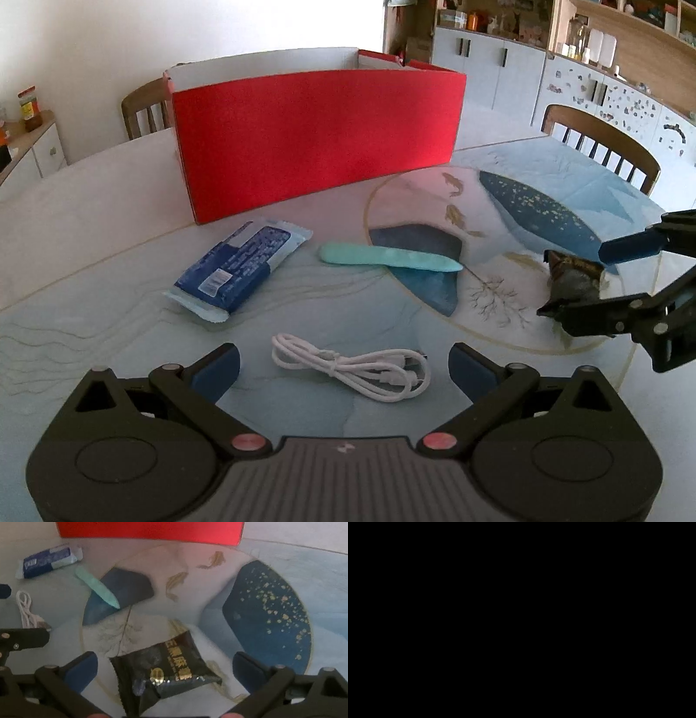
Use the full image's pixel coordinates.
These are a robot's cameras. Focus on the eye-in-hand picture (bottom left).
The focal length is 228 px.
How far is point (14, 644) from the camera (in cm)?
14.9
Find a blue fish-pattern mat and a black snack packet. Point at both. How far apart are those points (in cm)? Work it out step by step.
Blue fish-pattern mat: at (266, 602), depth ≈ 23.6 cm
Black snack packet: at (165, 671), depth ≈ 15.0 cm
Offset across the image ≈ 12.1 cm
Depth offset = 23.6 - 15.0 = 8.6 cm
Straight-line distance = sqrt(offset across the image^2 + depth offset^2) = sqrt(12.1^2 + 8.6^2) = 14.8 cm
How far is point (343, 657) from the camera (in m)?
0.18
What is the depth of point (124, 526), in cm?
30.8
